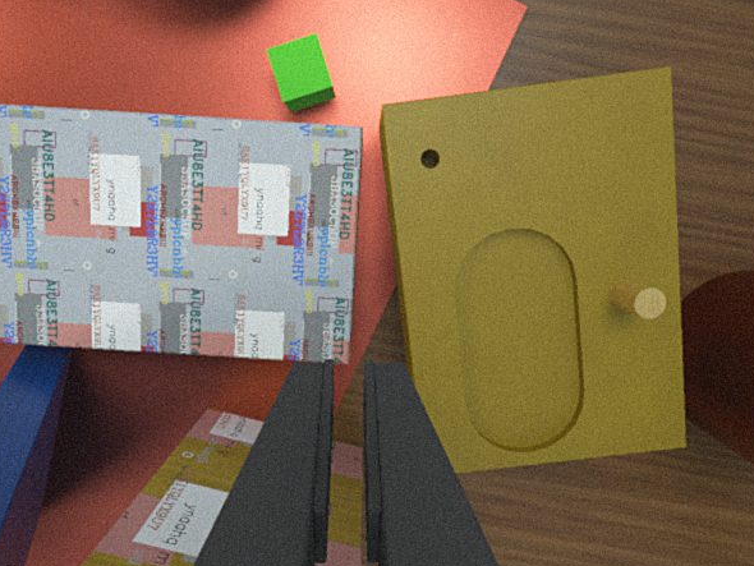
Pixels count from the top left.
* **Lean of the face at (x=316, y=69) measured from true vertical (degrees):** 90 degrees
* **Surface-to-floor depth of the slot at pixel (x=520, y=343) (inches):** 0.2 inches
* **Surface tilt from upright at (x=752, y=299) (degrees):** 1 degree
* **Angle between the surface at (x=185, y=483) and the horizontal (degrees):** 90 degrees
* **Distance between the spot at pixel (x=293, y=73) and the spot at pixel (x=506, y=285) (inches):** 4.9 inches
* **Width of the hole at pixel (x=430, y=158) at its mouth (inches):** 0.3 inches
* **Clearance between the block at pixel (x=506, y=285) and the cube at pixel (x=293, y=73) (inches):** 0.9 inches
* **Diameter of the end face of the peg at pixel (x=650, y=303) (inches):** 0.4 inches
